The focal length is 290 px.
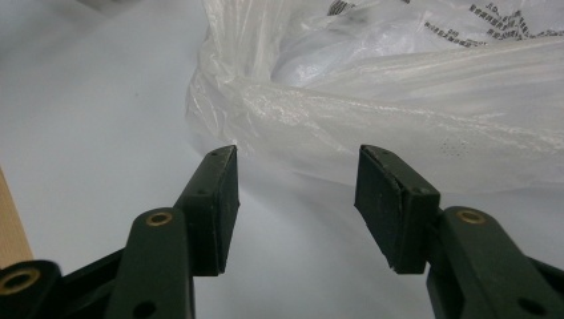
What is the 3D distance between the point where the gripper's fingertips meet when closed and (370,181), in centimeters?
3.1

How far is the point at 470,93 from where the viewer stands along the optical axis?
0.163 meters

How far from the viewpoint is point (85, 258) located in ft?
0.547

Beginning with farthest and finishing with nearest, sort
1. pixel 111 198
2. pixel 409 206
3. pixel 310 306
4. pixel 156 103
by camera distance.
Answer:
1. pixel 156 103
2. pixel 111 198
3. pixel 310 306
4. pixel 409 206

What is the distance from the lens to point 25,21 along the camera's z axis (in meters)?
0.344

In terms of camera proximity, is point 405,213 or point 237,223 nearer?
point 405,213

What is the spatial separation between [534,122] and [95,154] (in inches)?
10.64

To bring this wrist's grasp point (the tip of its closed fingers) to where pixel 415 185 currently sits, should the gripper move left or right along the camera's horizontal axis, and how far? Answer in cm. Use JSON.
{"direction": "right", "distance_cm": 2.4}

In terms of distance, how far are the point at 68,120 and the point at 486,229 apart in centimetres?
28.1

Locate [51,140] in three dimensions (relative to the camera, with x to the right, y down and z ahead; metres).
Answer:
(-0.182, -0.015, 0.226)

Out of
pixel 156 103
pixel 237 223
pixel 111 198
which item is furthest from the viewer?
pixel 156 103

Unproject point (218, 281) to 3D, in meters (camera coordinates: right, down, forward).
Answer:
(-0.031, 0.061, 0.143)

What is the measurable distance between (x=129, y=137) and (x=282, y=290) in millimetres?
152

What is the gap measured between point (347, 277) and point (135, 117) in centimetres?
18.4

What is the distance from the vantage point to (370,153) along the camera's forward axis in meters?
0.089

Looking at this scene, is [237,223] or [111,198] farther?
[111,198]

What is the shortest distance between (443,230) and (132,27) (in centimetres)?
31.8

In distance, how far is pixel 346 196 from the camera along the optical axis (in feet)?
0.492

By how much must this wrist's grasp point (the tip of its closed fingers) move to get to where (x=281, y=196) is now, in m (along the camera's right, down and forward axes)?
(-0.009, 0.014, 0.046)

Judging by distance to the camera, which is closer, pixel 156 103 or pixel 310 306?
pixel 310 306

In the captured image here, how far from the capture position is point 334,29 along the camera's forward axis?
0.671 ft

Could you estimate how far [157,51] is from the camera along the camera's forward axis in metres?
0.250

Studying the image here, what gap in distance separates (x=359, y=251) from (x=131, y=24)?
0.973ft

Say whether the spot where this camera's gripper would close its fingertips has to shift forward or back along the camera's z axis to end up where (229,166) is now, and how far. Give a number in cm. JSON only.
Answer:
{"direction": "back", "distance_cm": 2.4}

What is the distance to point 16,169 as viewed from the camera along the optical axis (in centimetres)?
21.9

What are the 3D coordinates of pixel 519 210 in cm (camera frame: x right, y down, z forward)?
(10.7, 2.3, 12.8)

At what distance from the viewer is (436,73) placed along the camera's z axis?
169 millimetres
